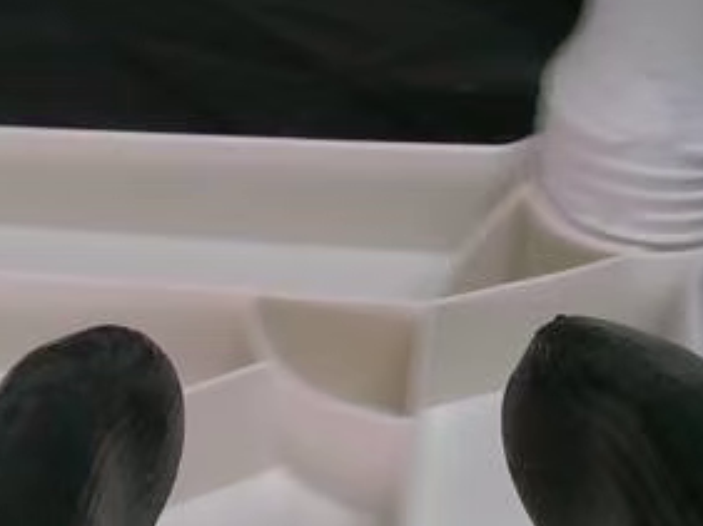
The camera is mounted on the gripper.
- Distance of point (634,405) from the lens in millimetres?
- about 79 mm
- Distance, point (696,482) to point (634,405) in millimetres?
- about 11 mm
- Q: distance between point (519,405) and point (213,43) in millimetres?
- about 259 mm
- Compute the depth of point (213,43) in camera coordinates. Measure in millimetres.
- about 336 mm
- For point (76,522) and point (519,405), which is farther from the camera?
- point (519,405)
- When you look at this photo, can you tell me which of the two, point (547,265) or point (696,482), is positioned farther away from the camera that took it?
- point (547,265)
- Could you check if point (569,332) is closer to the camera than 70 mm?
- no
